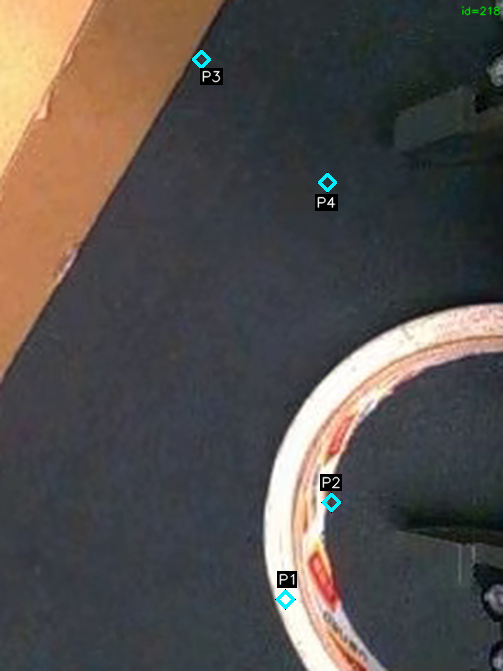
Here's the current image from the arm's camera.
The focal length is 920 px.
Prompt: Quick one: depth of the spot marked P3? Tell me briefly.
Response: Maybe 214 mm.

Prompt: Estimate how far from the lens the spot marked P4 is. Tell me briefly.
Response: It's roughly 200 mm from the lens.

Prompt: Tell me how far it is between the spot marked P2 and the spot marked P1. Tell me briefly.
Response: My estimate is 23 mm.

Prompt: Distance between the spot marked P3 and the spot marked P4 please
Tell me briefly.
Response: Somewhere around 44 mm.

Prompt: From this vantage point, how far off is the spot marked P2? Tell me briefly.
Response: Close to 198 mm.

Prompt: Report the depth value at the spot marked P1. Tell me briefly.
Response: Roughly 197 mm from the viewpoint.

